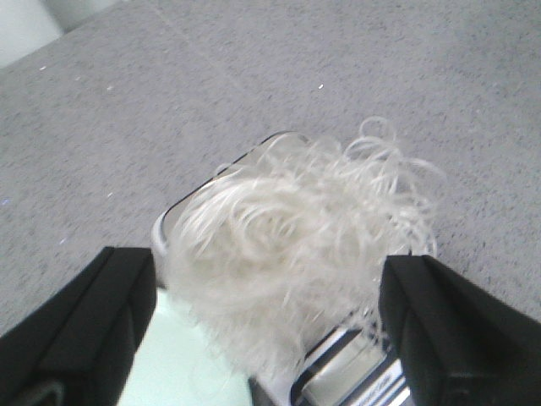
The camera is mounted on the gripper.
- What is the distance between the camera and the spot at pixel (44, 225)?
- 34.5 centimeters
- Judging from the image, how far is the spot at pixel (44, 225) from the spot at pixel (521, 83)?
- 44.5 centimeters
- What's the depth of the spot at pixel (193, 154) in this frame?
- 37.3 centimeters
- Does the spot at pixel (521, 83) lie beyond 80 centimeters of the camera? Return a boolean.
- False
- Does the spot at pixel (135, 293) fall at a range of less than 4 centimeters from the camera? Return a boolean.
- False
